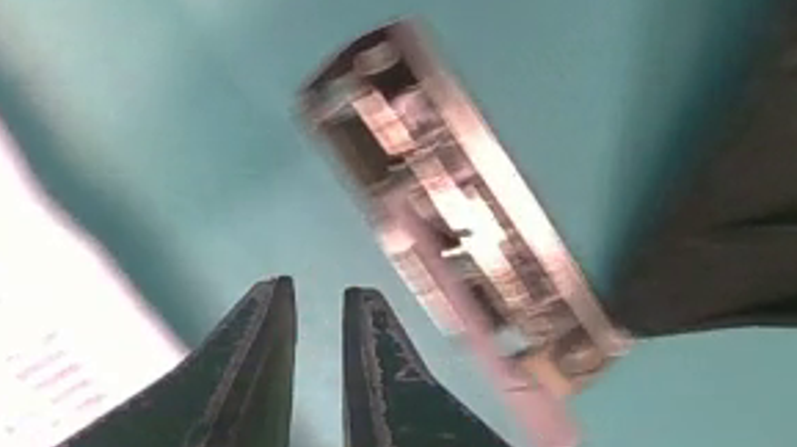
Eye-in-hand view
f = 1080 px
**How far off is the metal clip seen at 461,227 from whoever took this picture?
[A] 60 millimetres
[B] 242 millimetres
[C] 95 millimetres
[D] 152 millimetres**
B

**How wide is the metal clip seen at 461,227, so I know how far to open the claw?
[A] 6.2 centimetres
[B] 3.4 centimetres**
B

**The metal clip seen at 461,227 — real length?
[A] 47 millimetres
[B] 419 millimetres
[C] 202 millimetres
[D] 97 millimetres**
D

